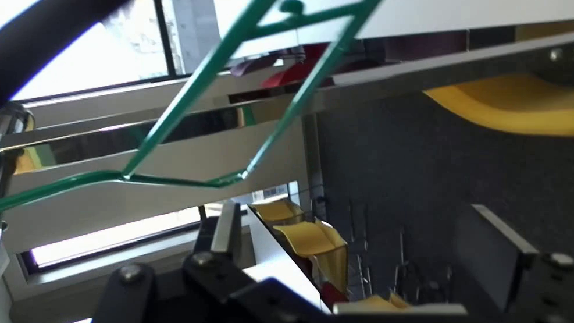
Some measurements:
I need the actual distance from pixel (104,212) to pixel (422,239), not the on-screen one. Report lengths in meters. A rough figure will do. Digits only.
2.41
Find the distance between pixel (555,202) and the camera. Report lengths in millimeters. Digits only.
1522
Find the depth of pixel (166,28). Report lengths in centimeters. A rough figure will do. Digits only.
337
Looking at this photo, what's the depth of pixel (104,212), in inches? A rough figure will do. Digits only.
125
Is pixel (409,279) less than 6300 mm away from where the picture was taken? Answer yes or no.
Yes.
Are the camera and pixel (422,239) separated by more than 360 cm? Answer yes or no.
No.
